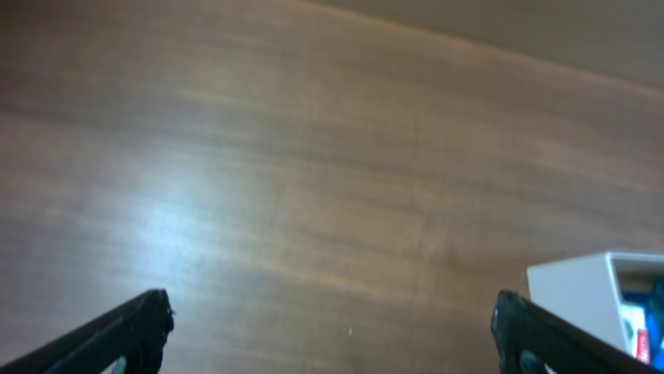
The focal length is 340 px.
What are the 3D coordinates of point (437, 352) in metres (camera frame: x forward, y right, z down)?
(0.329, 0.102, 0.162)

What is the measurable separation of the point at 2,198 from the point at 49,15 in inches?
9.67

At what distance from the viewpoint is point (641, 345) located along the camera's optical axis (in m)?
0.329

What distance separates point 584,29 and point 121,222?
60.7 cm

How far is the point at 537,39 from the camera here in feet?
1.530

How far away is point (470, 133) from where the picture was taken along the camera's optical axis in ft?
1.391

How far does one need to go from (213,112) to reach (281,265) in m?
0.197

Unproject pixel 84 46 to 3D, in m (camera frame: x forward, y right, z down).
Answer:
(0.411, -0.307, -0.174)

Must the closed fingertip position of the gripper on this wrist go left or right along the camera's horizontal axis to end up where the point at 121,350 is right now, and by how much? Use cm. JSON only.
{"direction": "left", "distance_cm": 4.7}

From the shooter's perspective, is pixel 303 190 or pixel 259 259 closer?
pixel 259 259

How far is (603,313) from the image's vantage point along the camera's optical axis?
0.894 ft

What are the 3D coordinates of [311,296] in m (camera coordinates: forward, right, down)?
(0.335, -0.021, 0.108)

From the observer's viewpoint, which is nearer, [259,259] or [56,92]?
[259,259]

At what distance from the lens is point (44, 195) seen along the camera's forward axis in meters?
0.343

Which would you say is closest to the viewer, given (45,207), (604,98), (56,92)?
(45,207)

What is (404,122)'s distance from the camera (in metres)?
0.419

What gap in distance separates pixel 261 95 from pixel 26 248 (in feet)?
0.939

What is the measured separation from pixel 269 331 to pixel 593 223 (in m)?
0.391

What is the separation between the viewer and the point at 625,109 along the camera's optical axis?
1.525 feet

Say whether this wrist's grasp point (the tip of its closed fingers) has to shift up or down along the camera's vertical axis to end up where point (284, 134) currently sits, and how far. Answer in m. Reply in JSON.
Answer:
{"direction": "up", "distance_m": 0.096}

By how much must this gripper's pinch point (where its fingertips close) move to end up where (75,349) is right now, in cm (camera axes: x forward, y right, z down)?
(-3.3, -4.7, -0.4)

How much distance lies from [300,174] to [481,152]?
22.6 centimetres

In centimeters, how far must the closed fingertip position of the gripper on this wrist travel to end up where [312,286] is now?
25.3

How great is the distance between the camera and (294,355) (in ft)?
1.034

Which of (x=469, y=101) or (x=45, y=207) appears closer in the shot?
(x=45, y=207)

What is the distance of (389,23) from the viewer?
0.475 metres

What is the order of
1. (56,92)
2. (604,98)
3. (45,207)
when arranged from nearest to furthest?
(45,207)
(56,92)
(604,98)
